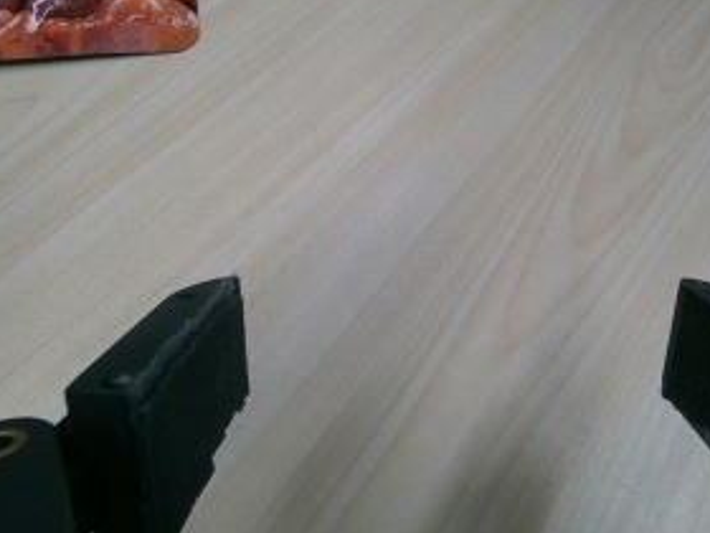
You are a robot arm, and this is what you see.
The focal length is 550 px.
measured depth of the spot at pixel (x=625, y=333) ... 0.141 meters
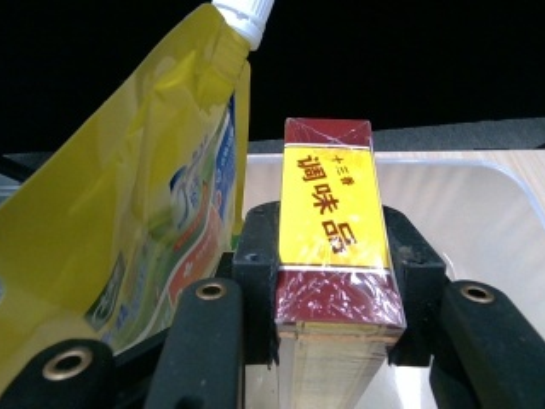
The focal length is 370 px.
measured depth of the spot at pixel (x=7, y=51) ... 0.813 meters
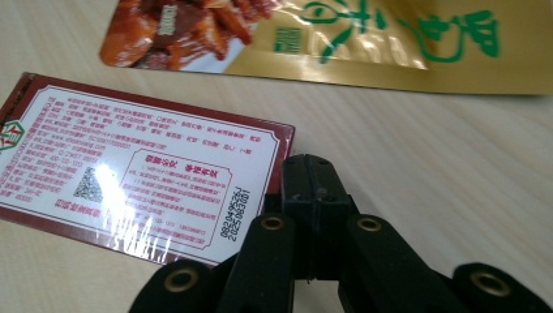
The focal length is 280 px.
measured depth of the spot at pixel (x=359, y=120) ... 0.132 meters
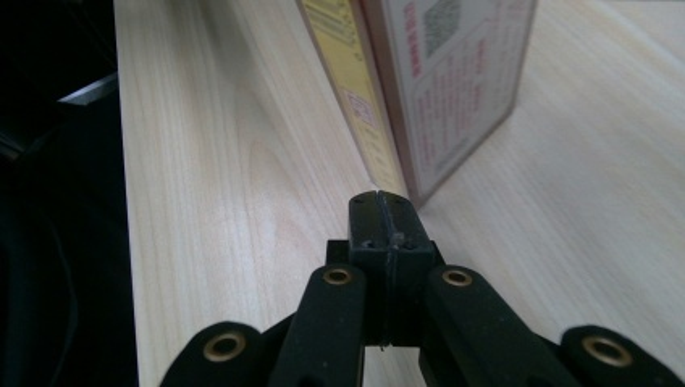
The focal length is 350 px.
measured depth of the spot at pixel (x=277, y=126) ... 0.163 meters
